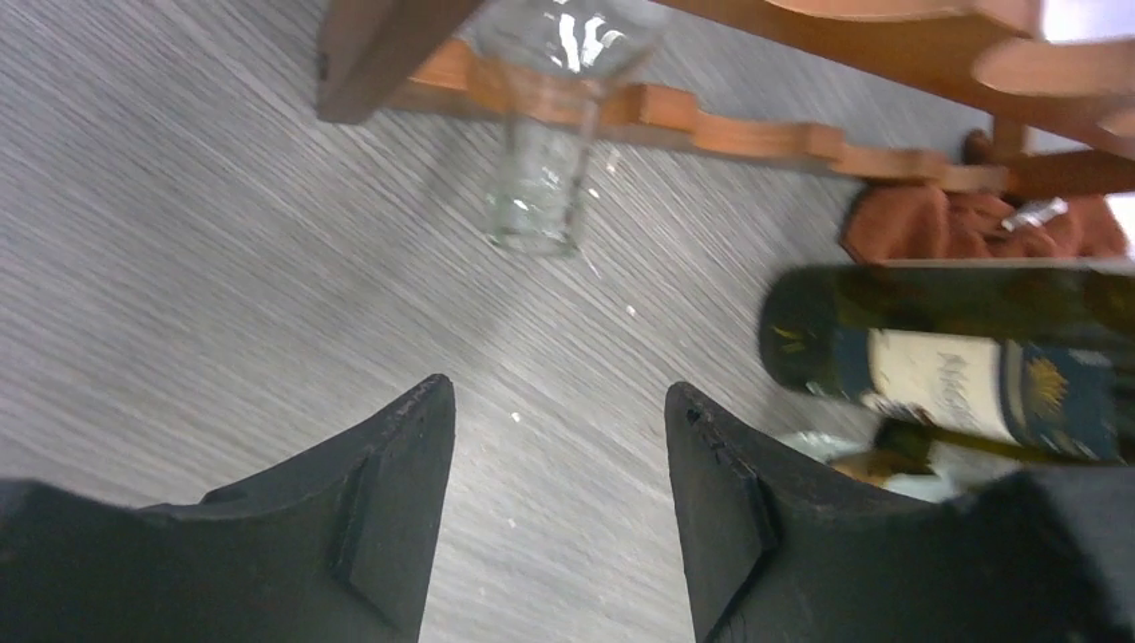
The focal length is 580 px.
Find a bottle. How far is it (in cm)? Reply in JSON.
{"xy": [983, 348], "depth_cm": 21.9}
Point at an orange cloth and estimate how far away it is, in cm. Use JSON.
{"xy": [912, 221], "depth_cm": 34.6}
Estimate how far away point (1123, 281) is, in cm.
19.4
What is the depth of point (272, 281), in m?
0.192
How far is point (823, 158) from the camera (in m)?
0.276
